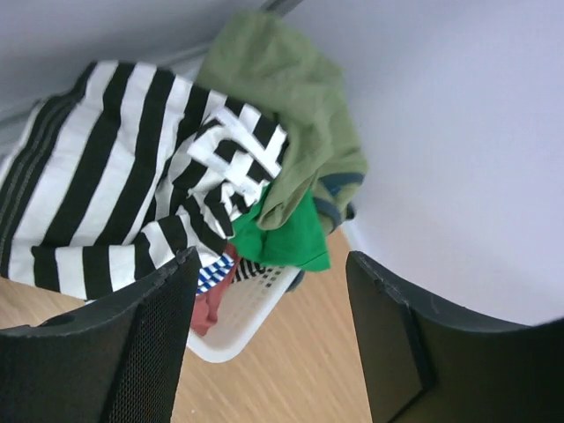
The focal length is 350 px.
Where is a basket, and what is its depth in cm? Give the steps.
Pixel: (249, 300)
Opposite edges: (200, 357), (282, 268)
Size in pixels = √((282 - 200)² + (357 - 268)²) = 121 px
Physical size ≈ 14.3 cm
Depth = focal length · physical size / size in pixels = 350 · 14.3 / 121 = 41.4 cm
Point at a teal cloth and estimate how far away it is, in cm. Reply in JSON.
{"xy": [296, 244], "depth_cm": 42.3}
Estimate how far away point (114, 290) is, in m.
0.28
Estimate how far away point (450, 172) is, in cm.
48.5
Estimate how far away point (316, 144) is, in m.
0.36
